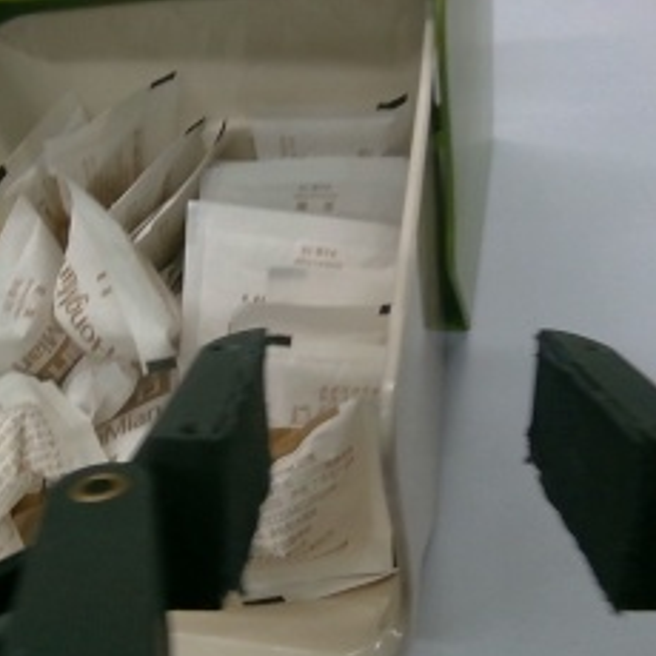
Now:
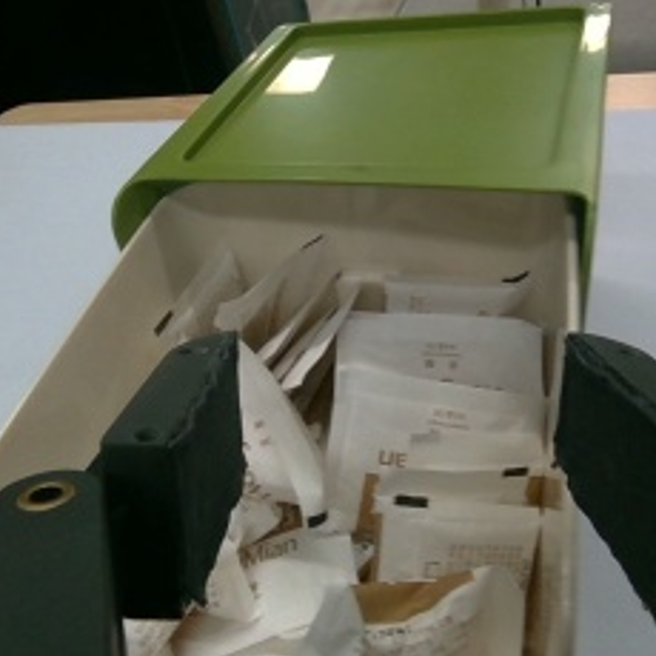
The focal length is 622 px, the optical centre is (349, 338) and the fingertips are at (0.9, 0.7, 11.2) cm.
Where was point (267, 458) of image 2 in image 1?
[108, 307]
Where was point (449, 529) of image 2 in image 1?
[319, 370]
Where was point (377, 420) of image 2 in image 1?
[238, 261]
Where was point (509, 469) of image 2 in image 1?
[384, 305]
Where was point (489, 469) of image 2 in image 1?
[363, 305]
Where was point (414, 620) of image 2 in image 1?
[277, 463]
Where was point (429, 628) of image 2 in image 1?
[288, 469]
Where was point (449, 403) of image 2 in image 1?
[318, 239]
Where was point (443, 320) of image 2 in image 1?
[319, 163]
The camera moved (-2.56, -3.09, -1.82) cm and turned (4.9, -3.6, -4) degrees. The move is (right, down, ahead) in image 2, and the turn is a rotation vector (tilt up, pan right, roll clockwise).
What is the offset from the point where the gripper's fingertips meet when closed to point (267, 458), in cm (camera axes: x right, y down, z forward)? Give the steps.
Same point in image 1: (108, 307)
Lens distortion: small
With the camera's turn undone = (108, 307) rotated by (-4.9, 3.6, 4) degrees = (153, 345)
Disparity in x = 153 − 267 = -114 px
Pixels from centre = 153 − 349 = -196 px
Depth = (focal length × move right − pixels from centre × move ahead) / disparity = (622 × (-2.56) − (-196) × (-1.82)) / (-114) = (-1592.32 − 356.72) / (-114) = -1949.04 / (-114) = 17.1 cm
Right of the camera = (x − centre x) × depth / focal length = (267 − 349) × 17.1 / 622 = -2.3 cm
Down from the camera = (y − centre y) × depth / focal length = (458 − 338) × 17.1 / 622 = 3.3 cm
From the fingertips = (right, down, depth) − fingertips = (-2.3, 3.3, 17.1) − (0.9, 0.7, 11.2) = (-3.2, 2.6, 5.9) cm
Between the fingers? no
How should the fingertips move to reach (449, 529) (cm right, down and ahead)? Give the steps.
Same point in image 1: (319, 370)
Lens distortion: small
With the camera's turn undone = (319, 370) rotated by (-4.9, 3.6, 4) degrees = (354, 423)
Disparity in y = 423 − 529 = -106 px
Pixels from centre = 423 − 338 = 85 px
Depth = (focal length × move down − pixels from centre × move ahead) / disparity = (622 × (-3.09) − 85 × (-1.82)) / (-106) = (-1921.98 − (-154.7)) / (-106) = -1767.28 / (-106) = 16.7 cm
Right of the camera = (x − centre x) × depth / focal length = (449 − 349) × 16.7 / 622 = 2.7 cm
Down from the camera = (y − centre y) × depth / focal length = (529 − 338) × 16.7 / 622 = 5.1 cm
From the fingertips = (right, down, depth) − fingertips = (2.7, 5.1, 16.7) − (0.9, 0.7, 11.2) = (1.8, 4.4, 5.5) cm
Between the fingers? no
